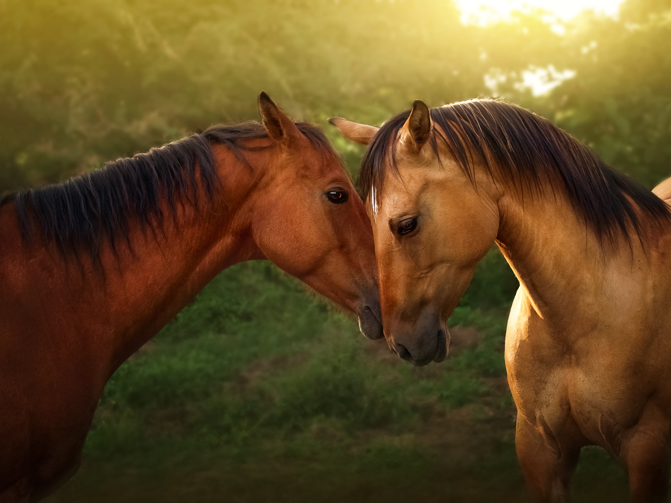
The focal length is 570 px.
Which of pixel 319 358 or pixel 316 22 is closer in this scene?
pixel 319 358

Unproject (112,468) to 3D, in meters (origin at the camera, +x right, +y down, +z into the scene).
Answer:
(-1.99, 1.95, 5.11)

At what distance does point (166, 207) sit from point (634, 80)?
21.1ft

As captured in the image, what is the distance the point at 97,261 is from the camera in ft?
9.01

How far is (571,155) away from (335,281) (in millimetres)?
1295

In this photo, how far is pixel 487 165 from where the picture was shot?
8.23 feet

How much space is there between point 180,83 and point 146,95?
44cm

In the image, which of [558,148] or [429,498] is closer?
[558,148]

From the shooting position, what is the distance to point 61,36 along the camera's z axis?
22.1 feet

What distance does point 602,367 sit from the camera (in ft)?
8.41

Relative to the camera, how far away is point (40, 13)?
6.63m

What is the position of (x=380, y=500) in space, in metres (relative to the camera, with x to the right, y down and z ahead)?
(0.35, 1.97, 4.49)

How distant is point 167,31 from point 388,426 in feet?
17.9

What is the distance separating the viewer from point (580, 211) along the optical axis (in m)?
2.64

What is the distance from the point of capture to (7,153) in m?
6.62

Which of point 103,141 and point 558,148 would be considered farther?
point 103,141

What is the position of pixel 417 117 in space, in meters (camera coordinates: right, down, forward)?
(0.34, -0.56, 2.36)

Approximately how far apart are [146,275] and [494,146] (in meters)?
1.76

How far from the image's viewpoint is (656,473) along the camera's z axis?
102 inches

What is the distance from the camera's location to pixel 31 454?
8.14 feet

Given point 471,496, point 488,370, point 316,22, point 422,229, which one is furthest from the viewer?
point 316,22

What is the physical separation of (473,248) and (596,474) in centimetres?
311

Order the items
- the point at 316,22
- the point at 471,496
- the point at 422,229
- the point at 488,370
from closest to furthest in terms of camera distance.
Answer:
the point at 422,229
the point at 471,496
the point at 488,370
the point at 316,22
